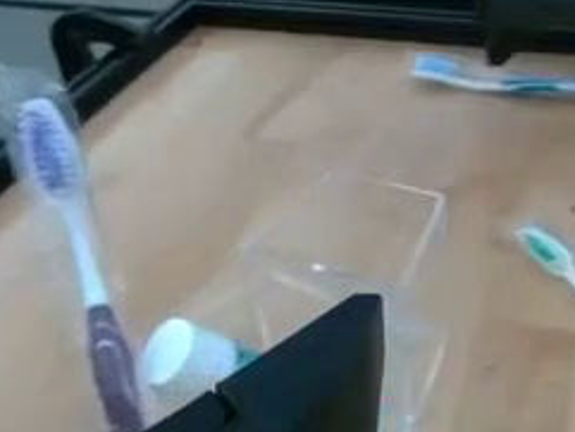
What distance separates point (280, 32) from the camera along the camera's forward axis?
634mm

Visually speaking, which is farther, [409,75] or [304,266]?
[409,75]

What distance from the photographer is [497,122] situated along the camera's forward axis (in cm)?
48.6

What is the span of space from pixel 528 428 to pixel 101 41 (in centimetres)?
44.6

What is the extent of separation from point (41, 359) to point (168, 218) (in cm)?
10.6

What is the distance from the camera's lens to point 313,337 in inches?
3.61

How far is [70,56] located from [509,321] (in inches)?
16.50

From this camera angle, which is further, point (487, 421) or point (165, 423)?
point (487, 421)

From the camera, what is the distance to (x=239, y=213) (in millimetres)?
451

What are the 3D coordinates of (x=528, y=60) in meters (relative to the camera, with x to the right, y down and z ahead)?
(0.176, -0.114, 0.545)

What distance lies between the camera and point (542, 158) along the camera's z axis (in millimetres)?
447

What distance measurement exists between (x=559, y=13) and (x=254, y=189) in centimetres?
20.1

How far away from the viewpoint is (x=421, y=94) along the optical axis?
1.733 ft

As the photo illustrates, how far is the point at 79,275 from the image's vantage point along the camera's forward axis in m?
0.247

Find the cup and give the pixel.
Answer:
(328,285)

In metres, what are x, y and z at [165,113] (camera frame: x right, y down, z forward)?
(-0.080, -0.070, 0.555)

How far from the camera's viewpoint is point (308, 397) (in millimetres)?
76

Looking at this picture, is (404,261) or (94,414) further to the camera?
(404,261)
